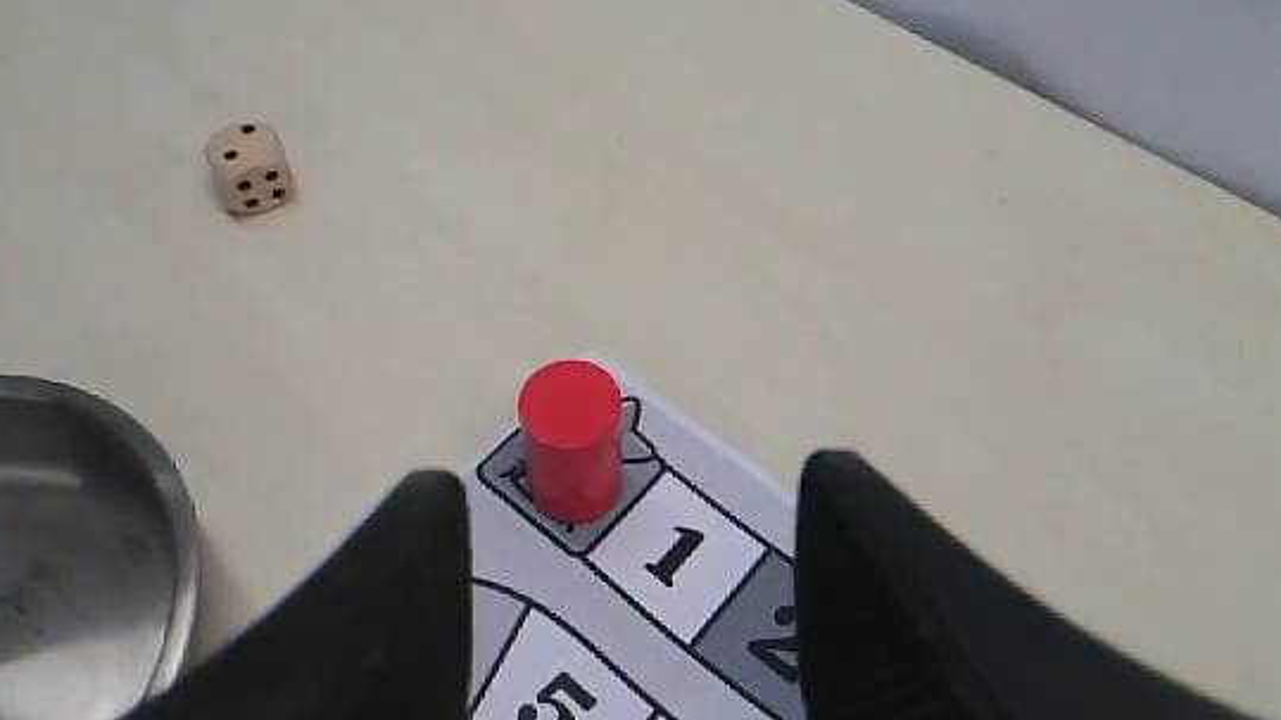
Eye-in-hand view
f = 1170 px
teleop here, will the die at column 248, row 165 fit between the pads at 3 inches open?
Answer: Yep.
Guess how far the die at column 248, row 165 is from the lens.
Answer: 0.494 metres.
